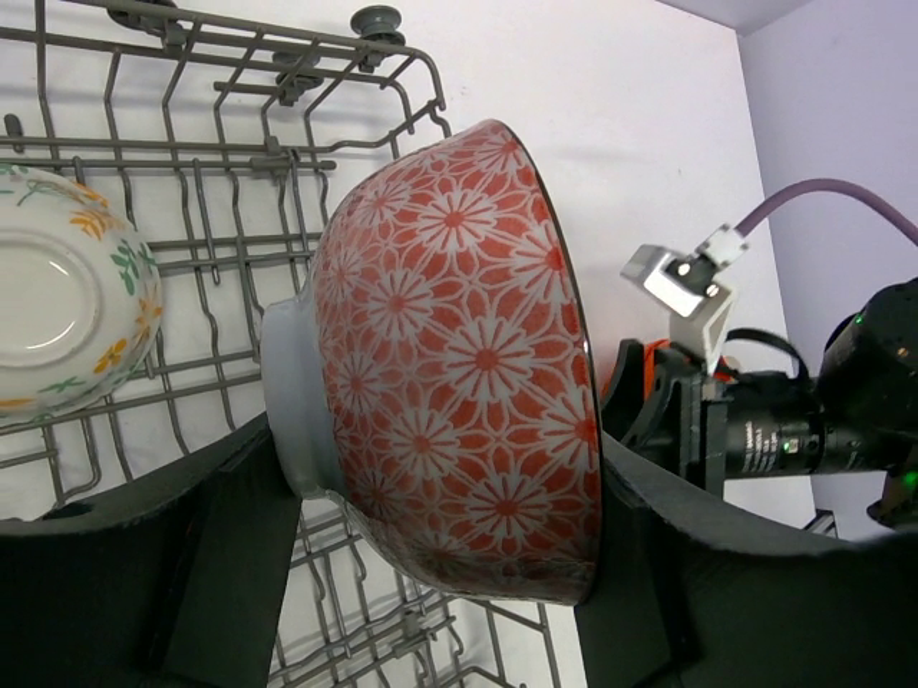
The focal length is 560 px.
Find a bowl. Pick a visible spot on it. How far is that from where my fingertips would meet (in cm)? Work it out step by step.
Where the fingertips would meet: at (434, 414), depth: about 14.9 cm
Bowl: at (428, 371), depth: about 9.1 cm
Forward = object depth - fingertip depth = 9.1 - 14.9 = -5.8 cm
Right of the fingertips: about 0.1 cm
Down from the fingertips: about -1.4 cm
Straight-line distance = sqrt(forward^2 + right^2 + down^2) = sqrt((-5.8)^2 + 0.1^2 + (-1.4)^2) = 6.0 cm
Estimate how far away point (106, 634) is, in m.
0.064
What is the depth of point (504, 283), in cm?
9.0
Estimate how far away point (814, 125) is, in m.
0.753
